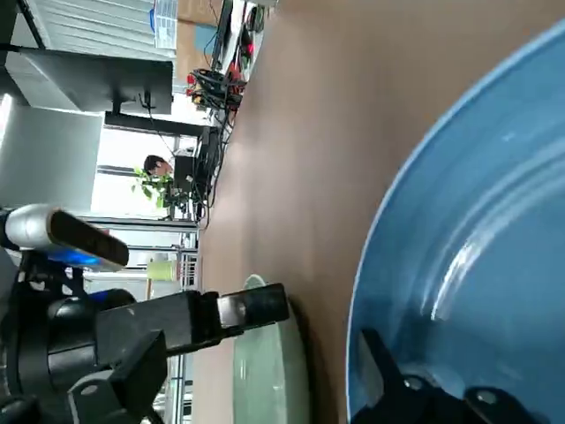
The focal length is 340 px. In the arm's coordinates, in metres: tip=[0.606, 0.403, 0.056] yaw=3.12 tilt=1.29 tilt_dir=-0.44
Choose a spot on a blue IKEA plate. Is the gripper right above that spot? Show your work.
Blue IKEA plate: at (460, 284)
Where the gripper would land: (378, 330)
Error right in the picture ≈ 0.060 m
Error up in the picture ≈ 0.018 m
Picture right, in the arm's axes = (cos(yaw), sin(yaw)) = (cos(3.12), sin(3.12)) = (-1.000, 0.022)
Picture up, in the arm's axes = (-sin(yaw), cos(yaw)) = (-0.022, -1.000)
Move = error right * picture right + error up * picture up = 0.060 * (-1.000, 0.022) + 0.018 * (-0.022, -1.000) = (-0.060, -0.017) m
Goal = tip + move = (0.606, 0.403) + (-0.060, -0.017) = (0.546, 0.386) m
Distance to move = sqrt((-0.060)^2 + (-0.017)^2) = 0.062 m
Lined up (within 0.02 m)? 0.062 >= 0.02, so no
